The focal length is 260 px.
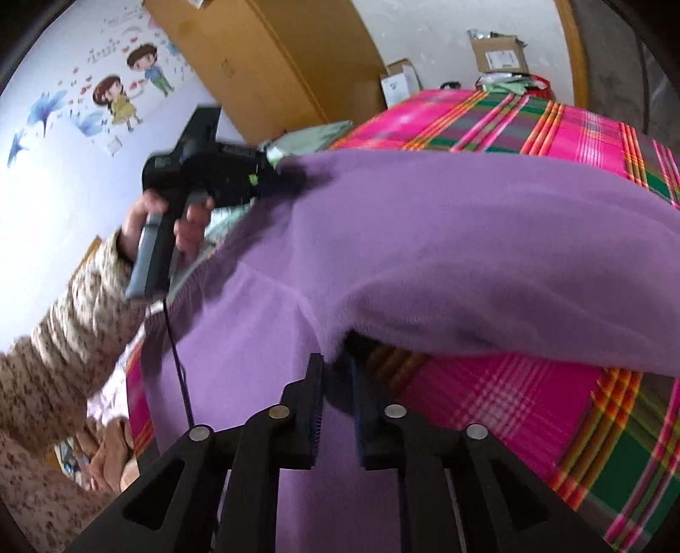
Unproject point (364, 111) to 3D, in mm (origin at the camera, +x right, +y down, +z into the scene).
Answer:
(122, -853, 1025)

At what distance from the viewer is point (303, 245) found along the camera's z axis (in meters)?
0.208

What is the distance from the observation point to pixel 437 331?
0.414ft

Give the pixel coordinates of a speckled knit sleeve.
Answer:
[72,340]

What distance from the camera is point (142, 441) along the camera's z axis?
186 mm

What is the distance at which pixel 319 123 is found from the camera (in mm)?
941

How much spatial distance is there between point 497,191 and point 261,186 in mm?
228

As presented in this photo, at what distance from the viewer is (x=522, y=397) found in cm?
9.7

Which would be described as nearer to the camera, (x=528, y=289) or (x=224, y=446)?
(x=224, y=446)

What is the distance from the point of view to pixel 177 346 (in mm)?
223

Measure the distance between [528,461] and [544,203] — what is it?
6.15 inches

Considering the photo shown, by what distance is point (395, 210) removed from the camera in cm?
18.9

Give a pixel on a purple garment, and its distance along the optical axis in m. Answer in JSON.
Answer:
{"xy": [446, 238], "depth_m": 0.152}

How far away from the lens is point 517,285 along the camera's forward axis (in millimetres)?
110

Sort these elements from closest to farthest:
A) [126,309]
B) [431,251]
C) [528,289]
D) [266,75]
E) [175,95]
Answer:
[528,289] → [431,251] → [126,309] → [266,75] → [175,95]

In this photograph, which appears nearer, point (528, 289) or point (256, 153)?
point (528, 289)

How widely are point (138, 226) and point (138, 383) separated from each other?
193mm

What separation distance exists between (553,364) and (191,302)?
30.6cm

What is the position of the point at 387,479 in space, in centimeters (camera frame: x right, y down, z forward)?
(2.2, 8.6, 9.8)
